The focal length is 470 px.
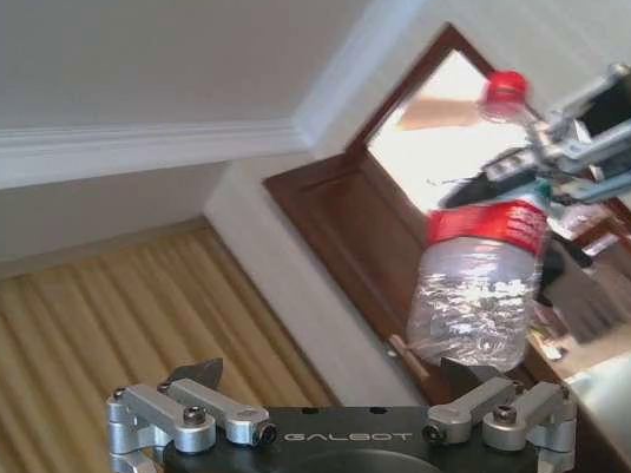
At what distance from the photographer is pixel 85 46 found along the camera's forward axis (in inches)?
69.04

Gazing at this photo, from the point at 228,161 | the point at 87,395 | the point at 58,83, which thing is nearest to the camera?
the point at 58,83

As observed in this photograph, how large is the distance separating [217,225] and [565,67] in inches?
77.55

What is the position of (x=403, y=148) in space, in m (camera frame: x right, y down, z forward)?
(0.536, -0.535, 2.852)

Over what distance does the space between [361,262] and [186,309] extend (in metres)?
1.159

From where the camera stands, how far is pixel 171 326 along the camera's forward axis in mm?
2688

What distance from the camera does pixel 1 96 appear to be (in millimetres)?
1689

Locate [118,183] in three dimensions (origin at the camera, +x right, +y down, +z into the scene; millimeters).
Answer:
(-904, -243, 2124)

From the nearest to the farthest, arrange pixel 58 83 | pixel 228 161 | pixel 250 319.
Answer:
pixel 58 83 → pixel 228 161 → pixel 250 319

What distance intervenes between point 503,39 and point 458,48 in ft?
0.742

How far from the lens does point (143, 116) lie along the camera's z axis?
88.15 inches

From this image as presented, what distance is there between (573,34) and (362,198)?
4.174 feet

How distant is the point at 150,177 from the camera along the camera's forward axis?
2238 mm

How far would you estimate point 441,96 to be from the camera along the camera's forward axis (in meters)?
2.647

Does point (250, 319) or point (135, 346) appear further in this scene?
point (250, 319)

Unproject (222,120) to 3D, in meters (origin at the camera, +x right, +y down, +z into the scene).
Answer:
(-0.533, -0.658, 2.672)

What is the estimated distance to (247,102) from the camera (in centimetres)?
267.1

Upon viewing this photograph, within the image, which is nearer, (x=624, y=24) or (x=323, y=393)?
(x=624, y=24)

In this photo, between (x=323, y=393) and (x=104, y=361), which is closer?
(x=104, y=361)

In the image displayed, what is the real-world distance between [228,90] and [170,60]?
447 mm

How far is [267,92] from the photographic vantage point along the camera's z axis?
2717mm

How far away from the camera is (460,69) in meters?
2.545

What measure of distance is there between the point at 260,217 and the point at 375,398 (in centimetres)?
112.7
